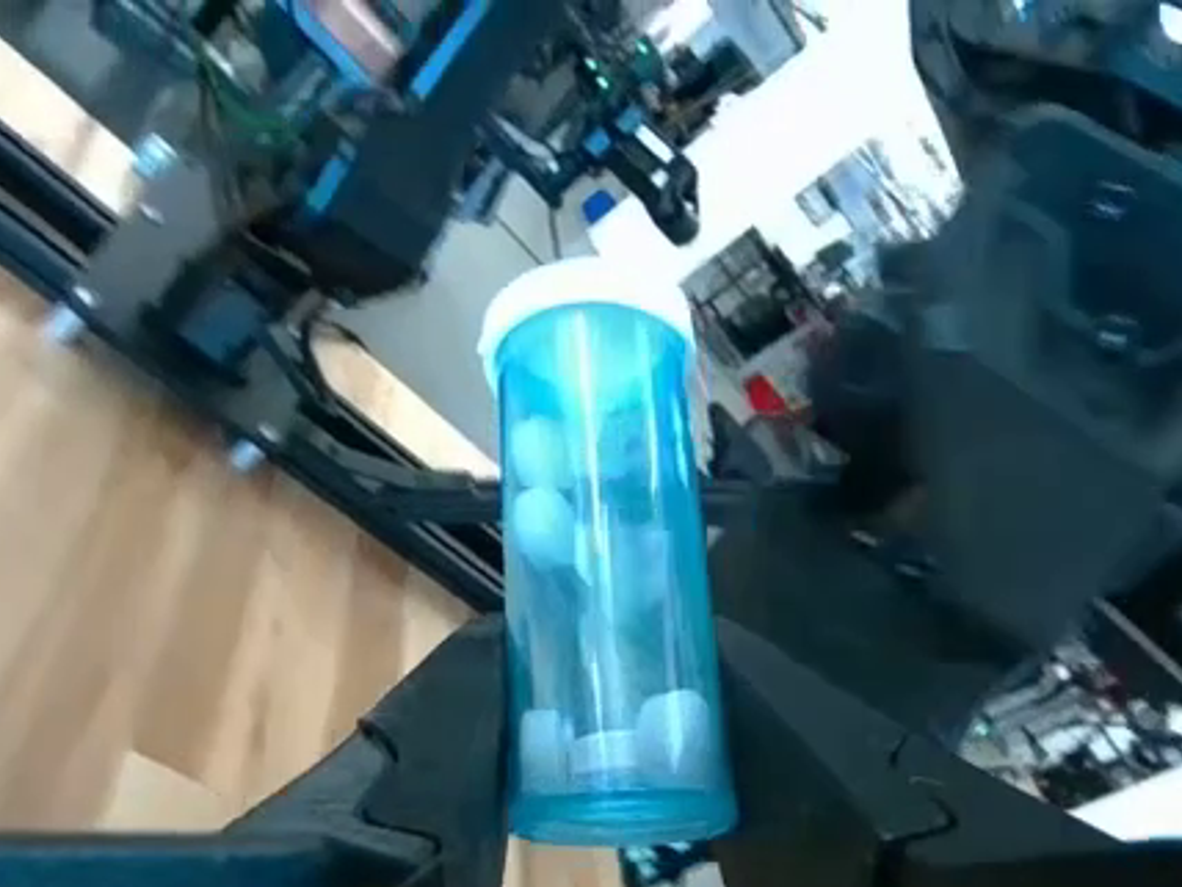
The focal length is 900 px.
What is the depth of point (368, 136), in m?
0.386
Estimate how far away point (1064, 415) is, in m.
0.151
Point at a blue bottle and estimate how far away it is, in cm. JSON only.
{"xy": [619, 772], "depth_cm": 8.4}
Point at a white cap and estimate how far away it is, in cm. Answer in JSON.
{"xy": [575, 280], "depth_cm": 10.8}
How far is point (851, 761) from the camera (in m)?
0.070
